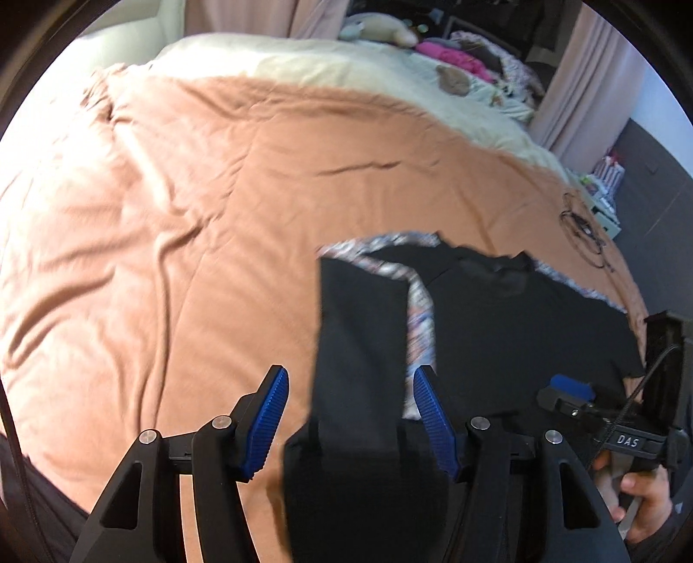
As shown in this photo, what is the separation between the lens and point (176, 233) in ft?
0.875

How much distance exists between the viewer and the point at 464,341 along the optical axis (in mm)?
261

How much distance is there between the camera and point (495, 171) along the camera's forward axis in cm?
52.5

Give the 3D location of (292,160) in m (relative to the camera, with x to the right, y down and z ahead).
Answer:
(-0.094, -0.230, 0.394)

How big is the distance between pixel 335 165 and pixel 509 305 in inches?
13.53

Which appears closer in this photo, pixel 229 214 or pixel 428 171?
pixel 229 214

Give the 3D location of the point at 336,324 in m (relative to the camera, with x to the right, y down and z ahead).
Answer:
(-0.011, 0.022, 0.239)

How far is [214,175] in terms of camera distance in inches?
13.52

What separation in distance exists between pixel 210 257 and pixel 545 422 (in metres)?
0.433

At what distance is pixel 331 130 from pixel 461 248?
34.5 centimetres

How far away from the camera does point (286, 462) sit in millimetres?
170

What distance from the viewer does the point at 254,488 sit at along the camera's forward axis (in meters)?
0.157

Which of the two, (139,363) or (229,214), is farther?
(229,214)

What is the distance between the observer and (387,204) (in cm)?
37.2

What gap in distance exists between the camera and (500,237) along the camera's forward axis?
0.394m

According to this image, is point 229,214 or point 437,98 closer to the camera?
point 229,214

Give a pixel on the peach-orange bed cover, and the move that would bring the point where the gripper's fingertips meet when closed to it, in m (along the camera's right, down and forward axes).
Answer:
(217, 195), offset (-0.184, -0.180, 0.190)

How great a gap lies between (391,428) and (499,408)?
0.123 meters
